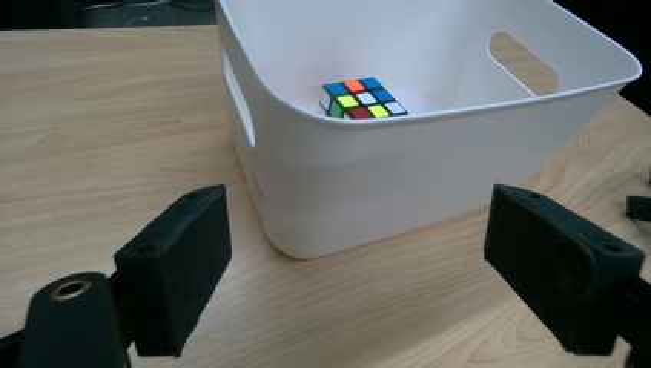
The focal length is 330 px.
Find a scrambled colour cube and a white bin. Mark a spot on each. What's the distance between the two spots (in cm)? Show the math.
Scrambled colour cube: pixel (355, 98), depth ~ 28.3 cm
White bin: pixel (355, 180), depth ~ 17.3 cm
Offset in the image plane ~ 7.1 cm
Depth offset = 28.3 - 17.3 = 11.0 cm
Distance = sqrt(offset in the image plane**2 + depth offset**2) = sqrt(7.1**2 + 11.0**2) = 13.1 cm
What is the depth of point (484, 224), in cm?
30.5
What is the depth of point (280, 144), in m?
0.15
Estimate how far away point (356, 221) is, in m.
0.22
